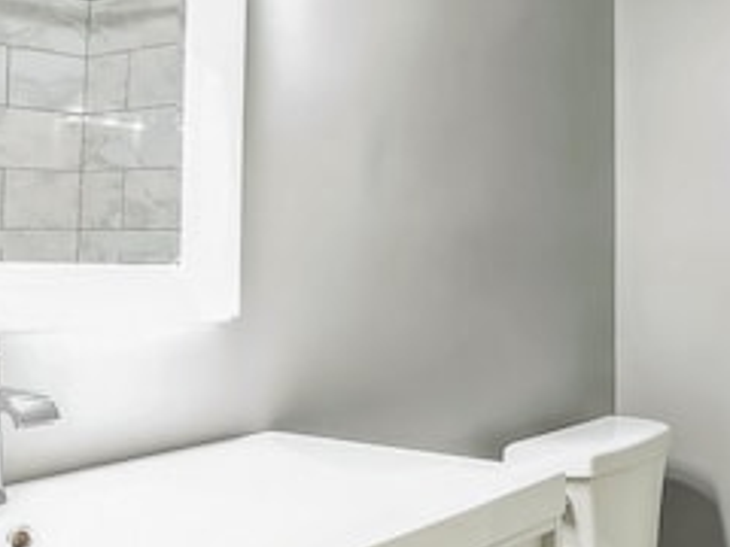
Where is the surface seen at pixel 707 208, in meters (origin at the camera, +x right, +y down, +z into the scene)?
(0.79, -0.15, 2.13)

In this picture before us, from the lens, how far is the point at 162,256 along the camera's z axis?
1.39 metres

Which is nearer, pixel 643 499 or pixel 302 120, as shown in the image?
pixel 302 120

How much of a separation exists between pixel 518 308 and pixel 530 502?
3.25ft

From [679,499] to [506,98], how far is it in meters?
1.03

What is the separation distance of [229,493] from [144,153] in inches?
18.5

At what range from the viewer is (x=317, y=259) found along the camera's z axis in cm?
159

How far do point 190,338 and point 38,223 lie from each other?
0.83ft

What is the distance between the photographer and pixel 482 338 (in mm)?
1892

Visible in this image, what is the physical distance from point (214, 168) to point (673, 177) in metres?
1.20

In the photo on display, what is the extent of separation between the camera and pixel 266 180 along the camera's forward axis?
152cm

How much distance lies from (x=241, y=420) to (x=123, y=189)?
0.37 meters

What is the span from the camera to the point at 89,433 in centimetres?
130

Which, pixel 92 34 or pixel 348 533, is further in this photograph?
pixel 92 34

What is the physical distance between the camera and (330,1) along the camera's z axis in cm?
162

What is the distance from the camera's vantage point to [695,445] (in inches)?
84.9

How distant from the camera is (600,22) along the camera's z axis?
7.34ft

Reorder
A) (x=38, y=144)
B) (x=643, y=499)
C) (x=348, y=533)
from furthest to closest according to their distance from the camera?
(x=643, y=499)
(x=38, y=144)
(x=348, y=533)

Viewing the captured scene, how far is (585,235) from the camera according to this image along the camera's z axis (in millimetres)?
2178

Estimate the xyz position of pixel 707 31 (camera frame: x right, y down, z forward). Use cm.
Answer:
(79, -56, 213)

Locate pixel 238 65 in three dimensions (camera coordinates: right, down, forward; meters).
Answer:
(-0.17, -0.30, 1.46)

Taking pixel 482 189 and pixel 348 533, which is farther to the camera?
pixel 482 189

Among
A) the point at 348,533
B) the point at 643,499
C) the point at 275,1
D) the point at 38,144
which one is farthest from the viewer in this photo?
the point at 643,499
